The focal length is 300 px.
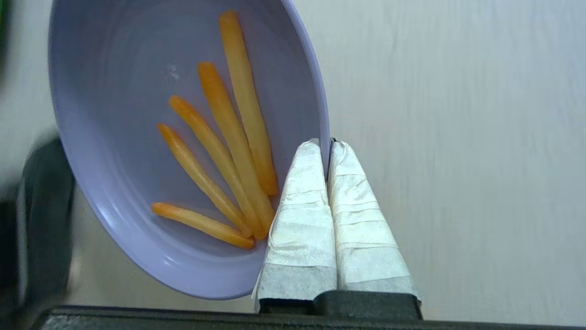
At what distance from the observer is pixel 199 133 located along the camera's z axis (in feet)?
0.59

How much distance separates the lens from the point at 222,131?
0.17 m

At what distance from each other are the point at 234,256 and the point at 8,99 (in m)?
0.31

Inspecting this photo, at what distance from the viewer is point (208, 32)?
168 millimetres

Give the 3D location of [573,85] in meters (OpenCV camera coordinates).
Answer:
(0.182, -0.052, 0.188)

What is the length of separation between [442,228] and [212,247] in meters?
0.16

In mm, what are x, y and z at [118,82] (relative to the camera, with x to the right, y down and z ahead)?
(-118, -56, 196)

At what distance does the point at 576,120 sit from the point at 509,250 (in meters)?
0.10

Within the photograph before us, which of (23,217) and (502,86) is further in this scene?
(23,217)

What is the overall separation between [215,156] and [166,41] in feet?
0.26

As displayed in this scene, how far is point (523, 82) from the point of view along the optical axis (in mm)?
193

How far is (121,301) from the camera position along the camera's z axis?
0.28 metres

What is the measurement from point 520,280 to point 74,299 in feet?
1.28

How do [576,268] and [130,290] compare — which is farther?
[130,290]

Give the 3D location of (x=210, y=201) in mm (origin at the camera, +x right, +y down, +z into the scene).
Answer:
(-55, 24, 194)

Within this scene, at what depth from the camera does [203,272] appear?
7.28 inches

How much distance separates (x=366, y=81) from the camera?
0.693 ft

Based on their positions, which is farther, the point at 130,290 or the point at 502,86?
the point at 130,290

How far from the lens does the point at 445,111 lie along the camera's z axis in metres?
0.20

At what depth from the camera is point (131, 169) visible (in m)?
0.21

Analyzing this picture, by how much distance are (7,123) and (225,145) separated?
0.28 meters
